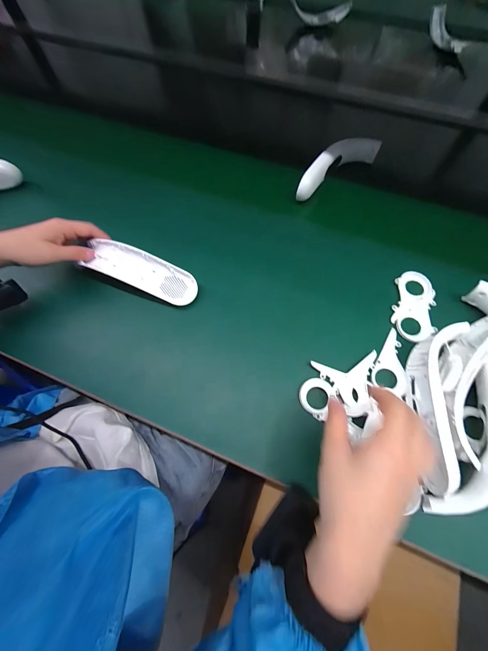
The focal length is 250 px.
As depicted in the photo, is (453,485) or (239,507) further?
(239,507)

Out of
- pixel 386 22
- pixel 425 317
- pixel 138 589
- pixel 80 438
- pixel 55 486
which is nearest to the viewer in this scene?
pixel 55 486

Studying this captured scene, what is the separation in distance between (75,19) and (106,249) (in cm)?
131.7

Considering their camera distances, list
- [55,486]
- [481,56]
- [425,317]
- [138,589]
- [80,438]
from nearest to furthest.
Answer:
1. [55,486]
2. [138,589]
3. [425,317]
4. [80,438]
5. [481,56]

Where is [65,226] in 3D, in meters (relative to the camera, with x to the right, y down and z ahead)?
(-0.241, -0.134, 0.336)

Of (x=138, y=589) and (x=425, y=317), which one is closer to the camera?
(x=138, y=589)

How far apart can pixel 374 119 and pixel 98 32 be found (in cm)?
116.4

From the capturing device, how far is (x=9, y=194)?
474mm

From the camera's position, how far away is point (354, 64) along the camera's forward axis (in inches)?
50.33

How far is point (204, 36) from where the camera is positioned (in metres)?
1.068

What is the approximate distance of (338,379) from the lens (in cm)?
32.2

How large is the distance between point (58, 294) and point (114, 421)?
0.222m

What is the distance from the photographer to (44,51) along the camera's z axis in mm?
1190

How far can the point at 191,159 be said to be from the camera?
53.4 cm

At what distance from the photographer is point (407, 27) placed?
0.754 meters

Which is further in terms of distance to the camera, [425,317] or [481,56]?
[481,56]

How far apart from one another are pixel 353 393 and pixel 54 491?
0.337 meters

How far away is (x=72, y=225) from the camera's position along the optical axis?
0.341 meters

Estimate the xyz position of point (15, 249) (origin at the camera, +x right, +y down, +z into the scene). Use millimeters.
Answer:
(-290, -96, 317)

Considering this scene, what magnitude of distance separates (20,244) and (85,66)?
150.1 cm

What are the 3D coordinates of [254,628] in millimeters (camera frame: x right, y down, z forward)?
(8, 224, 185)

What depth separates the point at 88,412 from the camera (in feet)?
1.347

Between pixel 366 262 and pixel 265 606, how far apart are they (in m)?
0.415
